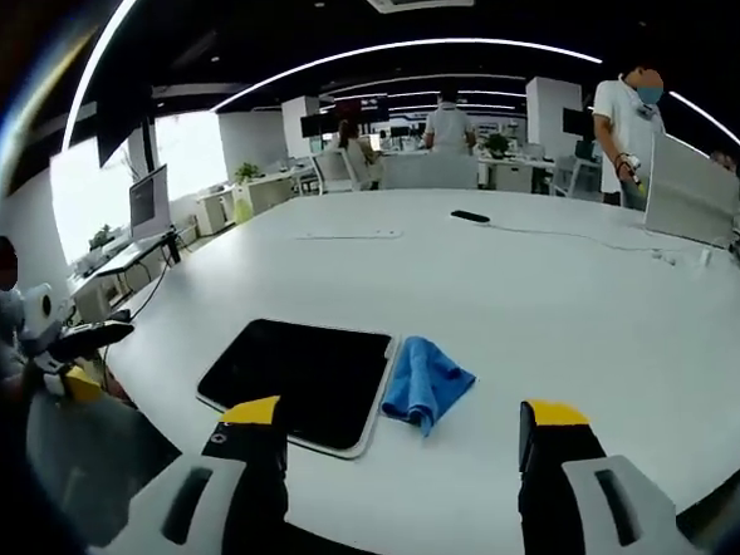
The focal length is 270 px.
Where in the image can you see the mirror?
(302, 364)

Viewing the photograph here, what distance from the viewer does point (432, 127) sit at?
2.170 metres

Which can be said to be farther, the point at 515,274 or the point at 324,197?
the point at 324,197

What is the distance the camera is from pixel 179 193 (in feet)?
12.502

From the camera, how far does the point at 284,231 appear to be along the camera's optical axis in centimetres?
80.9

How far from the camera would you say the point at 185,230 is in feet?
13.149

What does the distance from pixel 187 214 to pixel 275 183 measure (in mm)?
1875

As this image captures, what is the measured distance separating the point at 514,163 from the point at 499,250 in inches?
100.36

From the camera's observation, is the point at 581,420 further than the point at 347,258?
No

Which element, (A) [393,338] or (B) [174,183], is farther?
(B) [174,183]

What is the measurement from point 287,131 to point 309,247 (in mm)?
6269

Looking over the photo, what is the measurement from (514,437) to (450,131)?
2.517m

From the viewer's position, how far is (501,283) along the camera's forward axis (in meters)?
0.393

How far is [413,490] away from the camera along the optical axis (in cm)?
15.6

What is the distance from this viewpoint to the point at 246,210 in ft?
12.683

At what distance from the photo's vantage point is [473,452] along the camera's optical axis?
0.574ft

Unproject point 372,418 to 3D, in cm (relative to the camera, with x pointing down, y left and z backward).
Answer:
(13.0, -0.1, -22.0)

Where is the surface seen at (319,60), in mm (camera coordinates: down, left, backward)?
(-3766, 949, -3404)
